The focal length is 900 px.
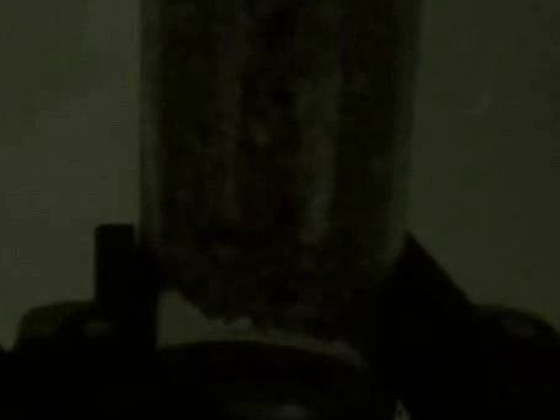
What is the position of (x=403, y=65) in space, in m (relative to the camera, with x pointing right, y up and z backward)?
(0.017, 0.021, -0.133)

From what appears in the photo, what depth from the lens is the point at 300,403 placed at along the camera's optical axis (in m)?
0.140

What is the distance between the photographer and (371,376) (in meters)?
0.146

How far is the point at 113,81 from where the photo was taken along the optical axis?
1.180 ft

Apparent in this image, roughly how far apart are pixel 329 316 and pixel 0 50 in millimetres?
247

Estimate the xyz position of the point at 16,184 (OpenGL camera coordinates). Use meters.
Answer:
(-0.107, 0.010, -0.357)

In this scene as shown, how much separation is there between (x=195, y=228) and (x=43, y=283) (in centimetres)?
25.4

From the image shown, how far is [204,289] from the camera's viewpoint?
0.138 metres

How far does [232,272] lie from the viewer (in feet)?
0.445

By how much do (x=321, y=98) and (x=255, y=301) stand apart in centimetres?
3.2

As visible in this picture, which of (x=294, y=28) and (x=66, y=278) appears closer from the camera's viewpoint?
(x=294, y=28)

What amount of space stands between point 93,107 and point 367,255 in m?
0.242

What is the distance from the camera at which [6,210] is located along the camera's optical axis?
1.177 ft

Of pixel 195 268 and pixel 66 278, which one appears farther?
pixel 66 278

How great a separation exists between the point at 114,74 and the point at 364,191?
243 mm

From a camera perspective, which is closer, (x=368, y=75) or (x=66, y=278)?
(x=368, y=75)

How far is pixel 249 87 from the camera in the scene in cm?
12.7

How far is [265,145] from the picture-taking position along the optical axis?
129 mm

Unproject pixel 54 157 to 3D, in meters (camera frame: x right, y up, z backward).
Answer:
(-0.092, 0.022, -0.360)

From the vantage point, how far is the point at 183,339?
0.458 feet
